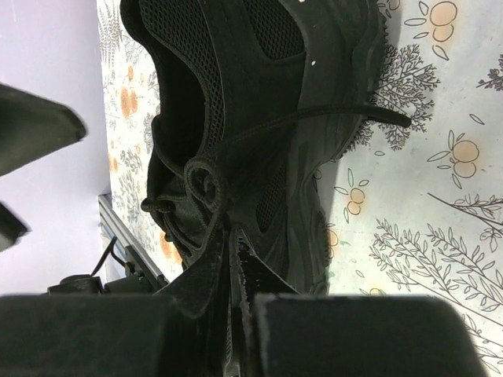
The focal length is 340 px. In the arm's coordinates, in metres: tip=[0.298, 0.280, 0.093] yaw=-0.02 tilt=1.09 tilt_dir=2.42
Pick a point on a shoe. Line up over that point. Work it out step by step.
Shoe: at (269, 63)
Where the gripper would land: (357, 200)
Offset right in the image ≈ 0.002 m
Offset up in the image ≈ 0.071 m
Image right, in the arm's axes = (cos(yaw), sin(yaw)) = (cos(-0.02), sin(-0.02)) = (1.000, -0.020)
Image up, in the arm's axes = (-sin(yaw), cos(yaw)) = (0.020, 1.000)
Move = offset right · image right + offset up · image up = 0.002 · (1.000, -0.020) + 0.071 · (0.020, 1.000) = (0.003, 0.071) m
New position = tip + move = (0.298, 0.280) + (0.003, 0.071) = (0.301, 0.351) m
Length of the move = √(0.003² + 0.071²) = 0.071 m
Lined up before moving (within 0.02 m)? 0.071 ≥ 0.02, so no
